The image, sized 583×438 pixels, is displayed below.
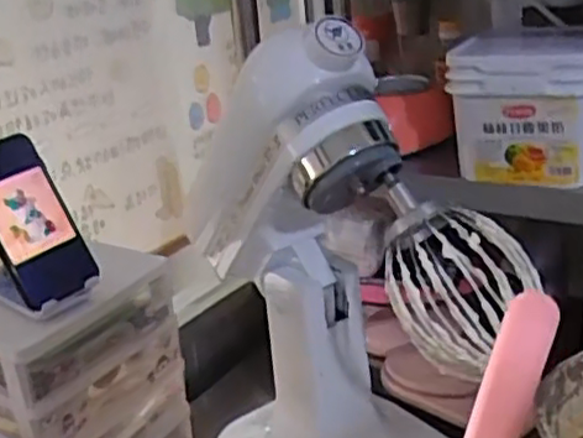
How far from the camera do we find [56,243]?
2.339 feet

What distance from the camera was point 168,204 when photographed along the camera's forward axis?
1011 millimetres

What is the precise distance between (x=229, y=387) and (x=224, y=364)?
4.1cm

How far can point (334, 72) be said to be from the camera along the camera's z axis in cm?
68.2

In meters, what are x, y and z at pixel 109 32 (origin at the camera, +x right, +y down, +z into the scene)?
(-0.225, -0.229, 0.949)

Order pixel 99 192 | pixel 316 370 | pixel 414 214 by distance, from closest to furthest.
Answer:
pixel 414 214 → pixel 316 370 → pixel 99 192

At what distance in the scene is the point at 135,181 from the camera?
3.166 feet

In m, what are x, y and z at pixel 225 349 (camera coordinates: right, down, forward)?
(-0.096, 0.189, 1.126)

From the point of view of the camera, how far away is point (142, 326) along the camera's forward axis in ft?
2.55

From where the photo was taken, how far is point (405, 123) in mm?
948

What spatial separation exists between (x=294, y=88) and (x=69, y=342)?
314mm

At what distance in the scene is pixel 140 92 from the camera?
978 mm

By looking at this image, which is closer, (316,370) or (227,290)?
(316,370)

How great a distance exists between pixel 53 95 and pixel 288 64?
0.31 metres

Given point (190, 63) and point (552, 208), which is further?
point (190, 63)

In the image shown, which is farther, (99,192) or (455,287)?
(99,192)

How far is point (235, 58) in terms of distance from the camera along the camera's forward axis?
3.534 feet

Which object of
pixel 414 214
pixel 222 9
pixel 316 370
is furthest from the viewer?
pixel 222 9

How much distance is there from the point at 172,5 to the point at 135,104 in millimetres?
145

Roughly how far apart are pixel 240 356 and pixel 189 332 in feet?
0.27

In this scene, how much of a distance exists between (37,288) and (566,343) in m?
0.84

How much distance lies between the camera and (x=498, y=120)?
0.83 metres

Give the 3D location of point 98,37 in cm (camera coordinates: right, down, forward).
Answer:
(-23.3, -21.8, 92.7)
